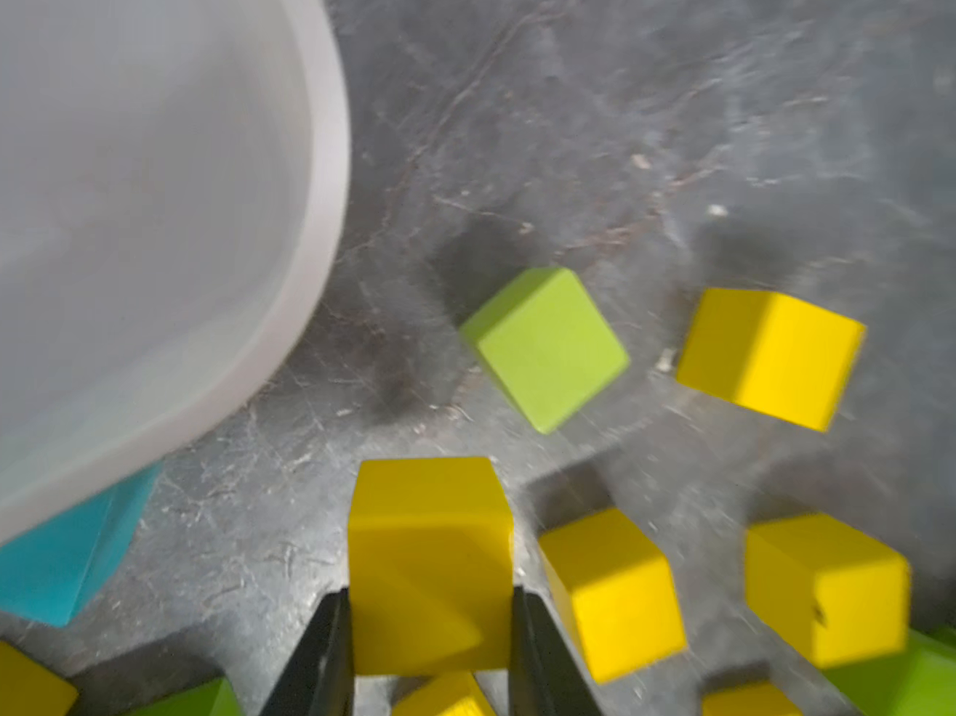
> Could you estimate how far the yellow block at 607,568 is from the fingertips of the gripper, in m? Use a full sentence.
From the end effector fingertips to the yellow block at 607,568 it is 0.069 m.
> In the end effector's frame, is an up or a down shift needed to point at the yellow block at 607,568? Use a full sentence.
To aim directly at the yellow block at 607,568, the end effector must shift, in its own frame, down.
